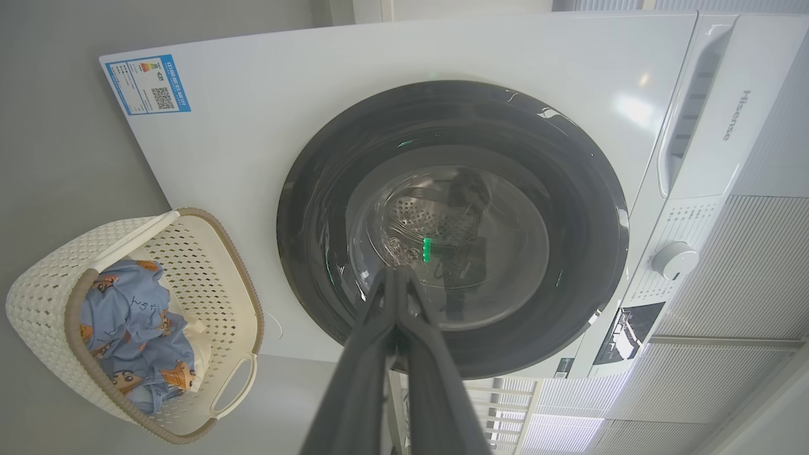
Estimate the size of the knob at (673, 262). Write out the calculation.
Physical size ≈ 5.0 cm
Endpoints: (663, 275), (688, 245)
Size in pixels = √((688 - 663)² + (275 - 245)²) = 39 px
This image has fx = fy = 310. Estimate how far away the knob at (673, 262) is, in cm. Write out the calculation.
Distance = focal length · physical size / size in pixels = 310 · 5.0 / 39 = 39.7 cm
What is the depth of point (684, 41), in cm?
29.1
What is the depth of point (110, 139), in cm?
41.0
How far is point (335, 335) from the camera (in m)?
0.528
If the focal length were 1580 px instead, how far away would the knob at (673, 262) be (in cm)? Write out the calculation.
Distance = focal length · physical size / size in pixels = 1580 · 5.0 / 39 = 202.6 cm
